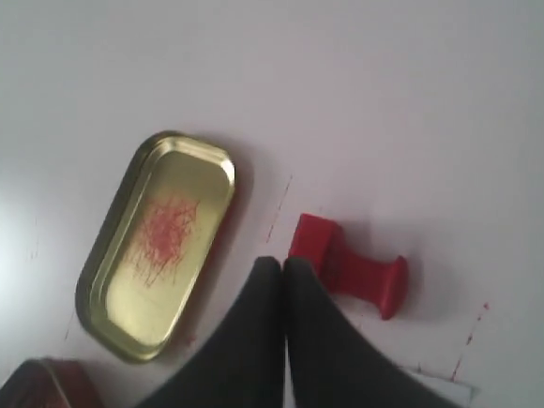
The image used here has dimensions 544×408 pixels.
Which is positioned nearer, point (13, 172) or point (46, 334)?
point (46, 334)

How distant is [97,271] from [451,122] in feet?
0.72

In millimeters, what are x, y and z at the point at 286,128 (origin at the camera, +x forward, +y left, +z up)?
(252, -8, 42)

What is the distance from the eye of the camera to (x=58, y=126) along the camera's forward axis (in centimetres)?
34.2

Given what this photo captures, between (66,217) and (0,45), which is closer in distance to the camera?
(66,217)

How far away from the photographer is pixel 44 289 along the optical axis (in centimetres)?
30.6

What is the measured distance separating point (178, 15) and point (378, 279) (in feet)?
0.73

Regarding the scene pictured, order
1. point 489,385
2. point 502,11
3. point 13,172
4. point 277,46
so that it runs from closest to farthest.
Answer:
point 489,385, point 502,11, point 277,46, point 13,172

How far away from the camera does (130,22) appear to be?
33.4 cm

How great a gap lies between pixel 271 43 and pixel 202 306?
0.16m

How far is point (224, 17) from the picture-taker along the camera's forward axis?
0.963 ft

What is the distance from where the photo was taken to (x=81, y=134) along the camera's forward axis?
0.33 meters

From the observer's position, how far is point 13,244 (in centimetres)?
33.0

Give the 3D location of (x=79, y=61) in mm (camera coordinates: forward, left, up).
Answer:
(352, 147, 109)

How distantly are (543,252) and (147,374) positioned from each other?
201 millimetres

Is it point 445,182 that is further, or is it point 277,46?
point 277,46

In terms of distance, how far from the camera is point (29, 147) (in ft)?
1.15

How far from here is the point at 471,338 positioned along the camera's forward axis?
0.625 ft

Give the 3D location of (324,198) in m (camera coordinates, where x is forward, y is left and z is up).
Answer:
(0.232, -0.027, 0.003)

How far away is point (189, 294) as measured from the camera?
253mm

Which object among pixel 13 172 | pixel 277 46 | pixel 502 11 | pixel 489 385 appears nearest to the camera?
pixel 489 385

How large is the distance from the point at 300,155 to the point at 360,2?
0.09 metres
